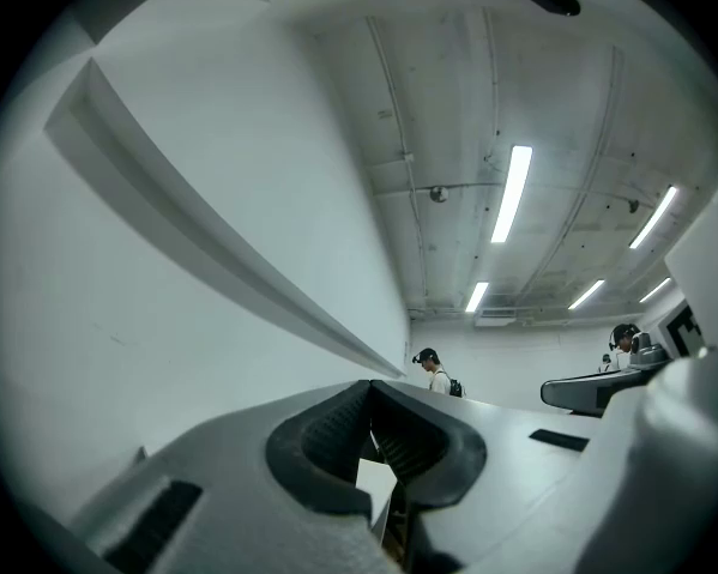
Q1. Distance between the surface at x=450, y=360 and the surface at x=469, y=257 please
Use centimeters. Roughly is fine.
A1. 272cm.

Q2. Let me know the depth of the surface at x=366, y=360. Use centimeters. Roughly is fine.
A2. 201cm.

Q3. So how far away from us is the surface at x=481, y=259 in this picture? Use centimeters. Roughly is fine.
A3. 281cm.

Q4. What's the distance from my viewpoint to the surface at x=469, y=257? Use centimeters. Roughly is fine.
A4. 279cm.

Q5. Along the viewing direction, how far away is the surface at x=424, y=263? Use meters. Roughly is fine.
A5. 3.09m.

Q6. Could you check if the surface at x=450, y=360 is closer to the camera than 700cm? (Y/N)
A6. Y.

